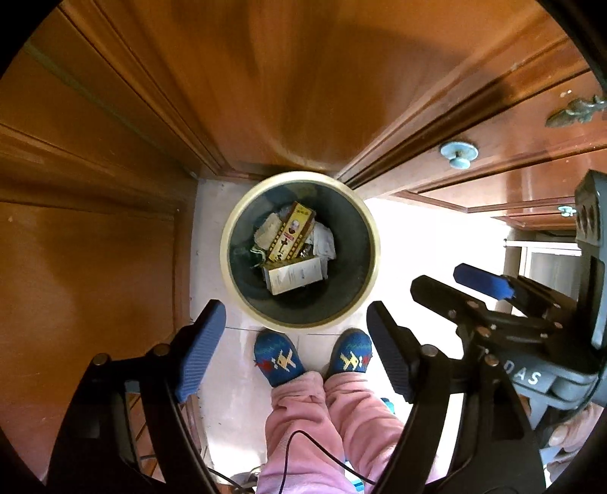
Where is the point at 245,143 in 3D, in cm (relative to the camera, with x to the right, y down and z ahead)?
(-6.1, -11.0, 25.1)

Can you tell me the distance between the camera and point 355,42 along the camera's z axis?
7.8cm

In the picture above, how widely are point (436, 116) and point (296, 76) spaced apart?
96 mm

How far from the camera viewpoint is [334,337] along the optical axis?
1.831 ft

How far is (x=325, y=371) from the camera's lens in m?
0.559

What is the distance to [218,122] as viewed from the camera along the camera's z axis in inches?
7.65

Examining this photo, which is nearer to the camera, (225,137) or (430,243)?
(225,137)

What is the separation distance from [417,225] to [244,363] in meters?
0.558

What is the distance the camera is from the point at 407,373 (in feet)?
0.232

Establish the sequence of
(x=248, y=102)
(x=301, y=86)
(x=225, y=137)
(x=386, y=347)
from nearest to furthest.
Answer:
(x=386, y=347) < (x=301, y=86) < (x=248, y=102) < (x=225, y=137)

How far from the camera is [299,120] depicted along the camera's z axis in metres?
0.178

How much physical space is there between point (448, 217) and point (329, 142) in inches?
20.55

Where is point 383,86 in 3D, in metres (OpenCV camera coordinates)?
(0.051, -0.090, 0.111)

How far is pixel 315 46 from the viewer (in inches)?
3.40

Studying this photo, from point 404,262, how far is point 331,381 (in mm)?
347

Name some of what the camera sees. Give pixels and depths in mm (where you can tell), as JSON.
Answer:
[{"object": "thin cable", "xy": [322, 448]}, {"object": "white carton", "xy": [295, 280]}, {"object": "yellow printed box", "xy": [289, 237]}, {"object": "metal handle", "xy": [573, 111]}, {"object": "light blue knob", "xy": [457, 153], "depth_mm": 149}]

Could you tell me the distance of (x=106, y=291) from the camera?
0.640ft

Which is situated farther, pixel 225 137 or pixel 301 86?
pixel 225 137
